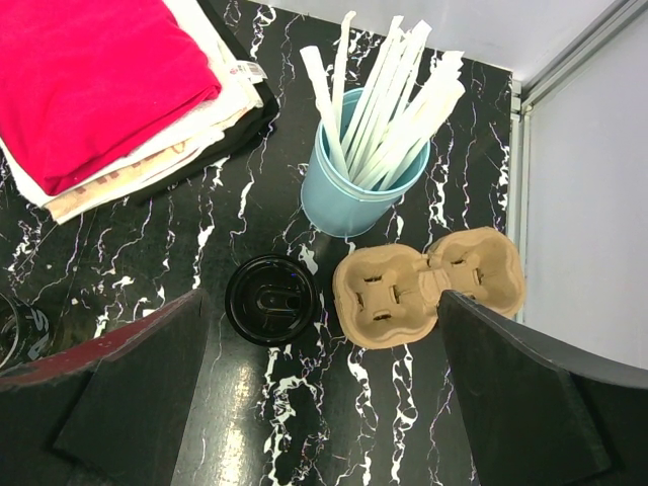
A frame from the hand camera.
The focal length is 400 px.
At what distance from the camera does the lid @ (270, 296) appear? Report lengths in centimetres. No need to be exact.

Close to 39 cm.

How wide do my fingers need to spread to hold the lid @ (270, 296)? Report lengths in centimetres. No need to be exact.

It's about 9 cm across.

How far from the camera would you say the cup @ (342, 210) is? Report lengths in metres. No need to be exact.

Its depth is about 0.40 m.

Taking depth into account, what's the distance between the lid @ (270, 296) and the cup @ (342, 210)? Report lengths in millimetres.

Looks like 112 mm.

